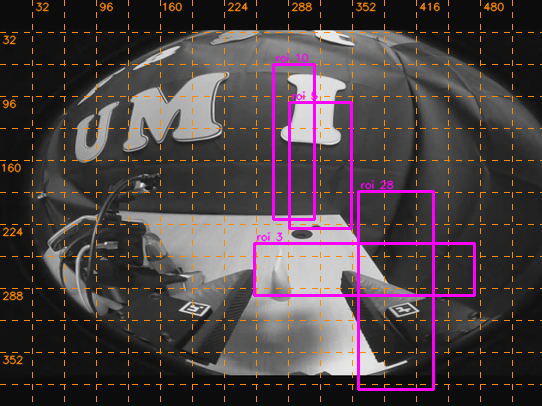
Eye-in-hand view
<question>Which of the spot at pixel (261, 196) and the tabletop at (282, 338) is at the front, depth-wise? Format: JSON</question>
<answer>{"answer": "tabletop at (282, 338)"}</answer>
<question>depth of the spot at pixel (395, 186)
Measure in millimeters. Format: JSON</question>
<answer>{"answer_mm": 482}</answer>
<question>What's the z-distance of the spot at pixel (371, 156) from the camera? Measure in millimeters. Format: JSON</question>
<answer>{"answer_mm": 438}</answer>
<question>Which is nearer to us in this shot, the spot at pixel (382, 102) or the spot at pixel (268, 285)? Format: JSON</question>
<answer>{"answer": "spot at pixel (268, 285)"}</answer>
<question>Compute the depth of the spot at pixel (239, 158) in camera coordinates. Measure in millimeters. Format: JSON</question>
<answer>{"answer_mm": 465}</answer>
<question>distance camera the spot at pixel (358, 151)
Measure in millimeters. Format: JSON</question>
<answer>{"answer_mm": 437}</answer>
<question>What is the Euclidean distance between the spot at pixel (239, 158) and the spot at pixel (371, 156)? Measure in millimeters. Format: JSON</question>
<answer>{"answer_mm": 391}</answer>
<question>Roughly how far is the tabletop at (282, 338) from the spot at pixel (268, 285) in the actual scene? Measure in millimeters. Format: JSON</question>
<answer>{"answer_mm": 105}</answer>
